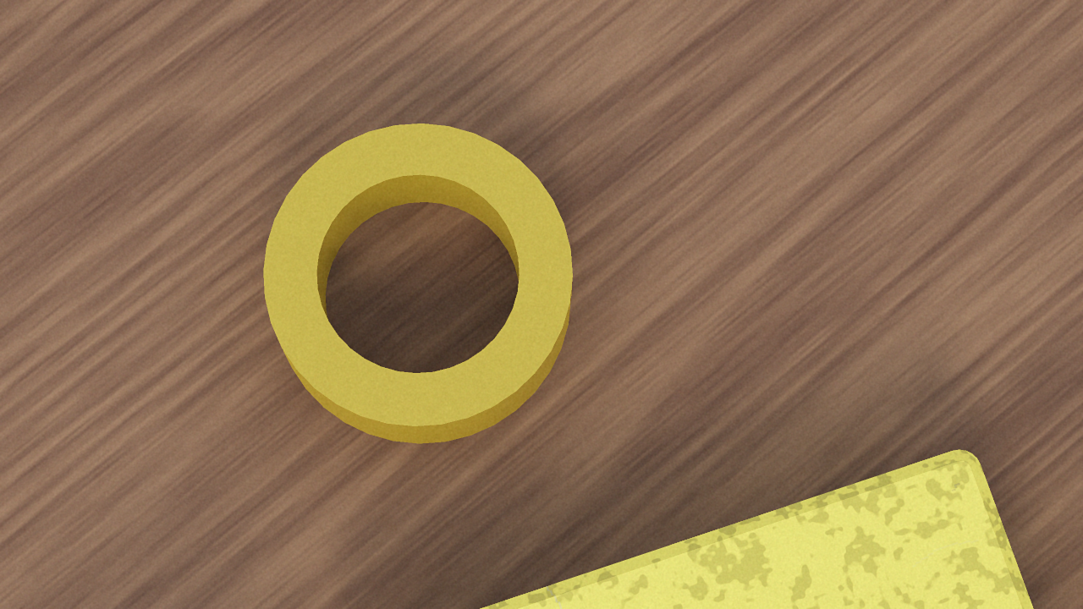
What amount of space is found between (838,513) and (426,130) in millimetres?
90

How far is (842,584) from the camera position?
1.388ft

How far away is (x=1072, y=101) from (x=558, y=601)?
0.409 ft

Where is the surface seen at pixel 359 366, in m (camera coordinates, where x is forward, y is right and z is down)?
(0.438, -0.029, 0.010)

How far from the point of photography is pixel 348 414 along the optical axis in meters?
0.442

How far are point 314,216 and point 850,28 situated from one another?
0.319 feet

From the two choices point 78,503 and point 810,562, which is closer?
point 810,562

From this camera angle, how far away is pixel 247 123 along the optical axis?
18.30 inches

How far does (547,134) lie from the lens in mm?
465

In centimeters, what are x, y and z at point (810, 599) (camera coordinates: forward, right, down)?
(42.3, 4.1, 4.5)

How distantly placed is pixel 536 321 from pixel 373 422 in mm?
30

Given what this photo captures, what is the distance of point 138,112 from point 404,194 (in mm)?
48

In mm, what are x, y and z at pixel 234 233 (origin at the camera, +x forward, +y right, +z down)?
(461, -51, -12)

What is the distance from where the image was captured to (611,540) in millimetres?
452

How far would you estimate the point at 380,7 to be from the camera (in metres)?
0.469

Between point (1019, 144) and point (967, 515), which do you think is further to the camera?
point (1019, 144)

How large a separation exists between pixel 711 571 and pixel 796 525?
1.5cm

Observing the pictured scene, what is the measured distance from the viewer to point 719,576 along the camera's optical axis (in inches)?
16.67

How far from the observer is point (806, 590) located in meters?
0.423

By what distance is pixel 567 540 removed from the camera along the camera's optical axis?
0.452 metres

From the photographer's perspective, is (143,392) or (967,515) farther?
(143,392)
